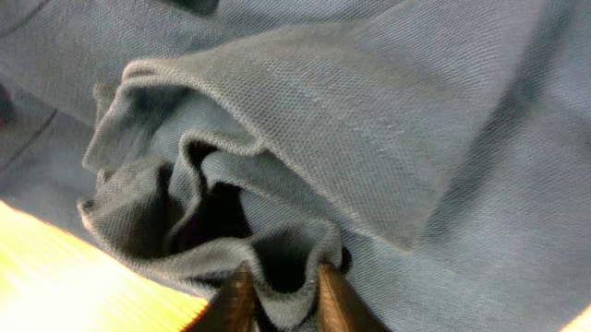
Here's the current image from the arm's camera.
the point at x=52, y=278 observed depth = 24.0 centimetres.
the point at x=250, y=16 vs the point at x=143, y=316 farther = The point at x=143, y=316.
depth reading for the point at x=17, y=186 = 18.7 centimetres.
